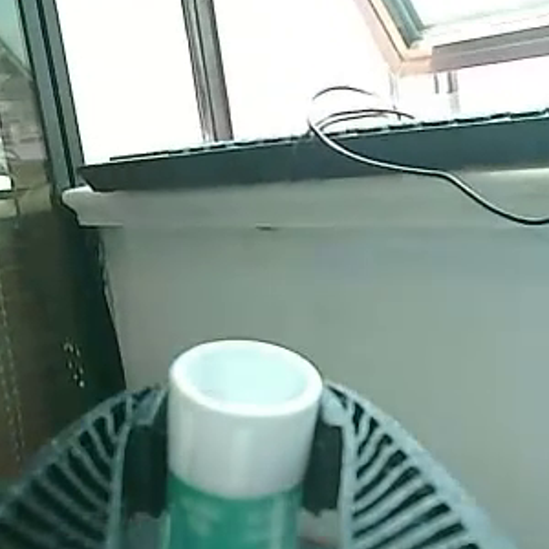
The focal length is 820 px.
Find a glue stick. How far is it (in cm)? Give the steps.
Position in the image: (229, 538)
Opposite edges: (167, 509), (297, 516)
Apparent size = sqrt((297 - 167)^2 + (516 - 509)^2) = 130 px
Physical size ≈ 1.8 cm
Distance from the camera = focal length * physical size / apparent size = 820 * 1.8 / 130 = 11.4 cm
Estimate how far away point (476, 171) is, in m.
0.389
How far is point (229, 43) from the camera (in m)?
0.731
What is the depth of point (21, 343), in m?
0.655
